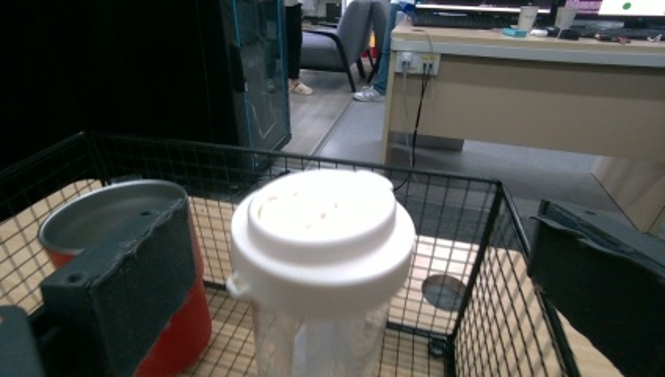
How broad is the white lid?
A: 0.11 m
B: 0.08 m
B

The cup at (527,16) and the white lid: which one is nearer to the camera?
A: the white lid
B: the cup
A

